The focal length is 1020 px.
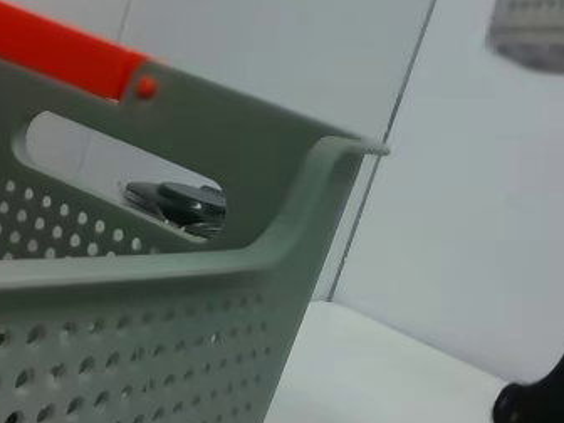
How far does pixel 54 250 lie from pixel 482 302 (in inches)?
21.37

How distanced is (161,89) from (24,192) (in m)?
0.081

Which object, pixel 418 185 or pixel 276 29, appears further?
pixel 418 185

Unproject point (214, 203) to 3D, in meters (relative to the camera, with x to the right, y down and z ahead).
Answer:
(-0.037, -0.004, 0.557)

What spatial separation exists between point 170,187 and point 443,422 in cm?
28.6

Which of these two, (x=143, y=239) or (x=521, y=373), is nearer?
(x=143, y=239)

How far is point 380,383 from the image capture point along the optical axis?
30.01 inches

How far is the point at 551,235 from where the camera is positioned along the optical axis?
0.879 metres

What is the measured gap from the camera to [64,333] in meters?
0.228

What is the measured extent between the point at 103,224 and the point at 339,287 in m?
0.547

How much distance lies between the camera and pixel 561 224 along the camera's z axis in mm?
875

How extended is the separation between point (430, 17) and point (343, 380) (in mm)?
357

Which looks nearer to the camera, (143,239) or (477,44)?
(143,239)

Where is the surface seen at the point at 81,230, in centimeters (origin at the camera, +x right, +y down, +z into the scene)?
(-8.6, 0.8, 43.5)

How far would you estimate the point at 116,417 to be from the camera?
259 millimetres

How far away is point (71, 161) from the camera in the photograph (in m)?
0.622

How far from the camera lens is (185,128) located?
1.347 feet

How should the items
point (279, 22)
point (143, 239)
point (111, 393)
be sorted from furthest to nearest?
point (279, 22) → point (143, 239) → point (111, 393)

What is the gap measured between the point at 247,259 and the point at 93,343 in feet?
0.186

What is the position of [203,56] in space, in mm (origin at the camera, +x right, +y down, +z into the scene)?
(-52, -104, 681)

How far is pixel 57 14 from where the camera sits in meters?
0.559

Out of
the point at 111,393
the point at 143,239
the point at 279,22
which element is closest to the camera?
the point at 111,393

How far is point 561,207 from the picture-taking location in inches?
34.44
